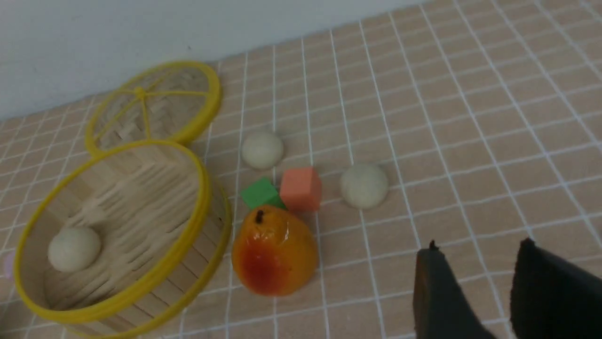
[INFO] sensor-to-point (291, 37) distance: 0.710 metres
[INFO] dist point (225, 35) to point (62, 144): 0.322 metres
[INFO] lens-to-point (365, 54) distance: 0.624 metres
[INFO] foreground pick, point (341, 24) vs point (574, 312): Point (574, 312)
[INFO] point (225, 35) depth (from camera): 0.703 metres
[INFO] measured depth of point (534, 32): 0.546 metres
[INFO] lens-to-point (62, 144) distance: 0.703 metres
[INFO] est. distance point (534, 32) to point (341, 24): 0.284 metres
